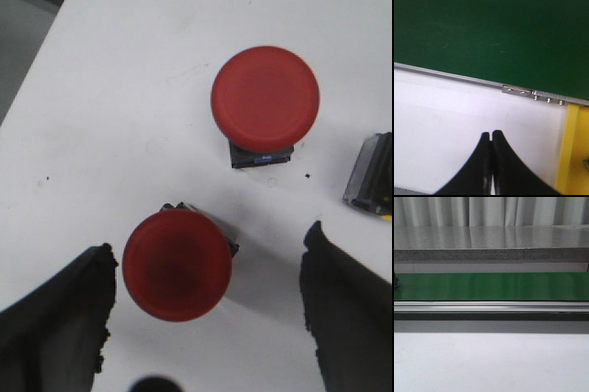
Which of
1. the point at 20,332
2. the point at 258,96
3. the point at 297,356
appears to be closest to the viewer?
the point at 20,332

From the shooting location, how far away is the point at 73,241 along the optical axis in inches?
8.65

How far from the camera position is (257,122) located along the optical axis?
13.8 cm

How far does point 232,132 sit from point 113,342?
0.137 meters

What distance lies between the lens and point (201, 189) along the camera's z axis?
21.4cm

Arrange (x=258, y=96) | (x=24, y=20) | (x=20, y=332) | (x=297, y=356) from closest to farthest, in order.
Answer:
1. (x=20, y=332)
2. (x=258, y=96)
3. (x=297, y=356)
4. (x=24, y=20)

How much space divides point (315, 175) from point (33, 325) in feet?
0.541

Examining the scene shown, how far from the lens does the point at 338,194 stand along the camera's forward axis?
20.8 cm

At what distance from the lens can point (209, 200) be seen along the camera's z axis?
0.214m

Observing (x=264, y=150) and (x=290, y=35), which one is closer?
(x=264, y=150)

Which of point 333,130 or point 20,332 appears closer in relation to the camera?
point 20,332

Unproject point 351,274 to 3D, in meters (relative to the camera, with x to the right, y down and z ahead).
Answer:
(0.037, 0.019, 0.096)

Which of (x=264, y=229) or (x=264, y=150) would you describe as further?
(x=264, y=229)

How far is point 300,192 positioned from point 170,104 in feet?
0.278

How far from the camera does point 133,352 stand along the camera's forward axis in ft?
0.707

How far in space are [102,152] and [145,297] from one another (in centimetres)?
10.5

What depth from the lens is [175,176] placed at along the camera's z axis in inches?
8.49

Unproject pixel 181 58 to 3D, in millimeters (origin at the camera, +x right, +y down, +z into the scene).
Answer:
(-8, -76, 218)

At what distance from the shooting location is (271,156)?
18.0 cm

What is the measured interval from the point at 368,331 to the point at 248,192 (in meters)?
0.132

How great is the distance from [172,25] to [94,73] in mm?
50

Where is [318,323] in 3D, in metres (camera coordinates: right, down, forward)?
(0.034, 0.035, 0.111)

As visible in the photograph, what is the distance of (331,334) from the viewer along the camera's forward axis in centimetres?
10.3
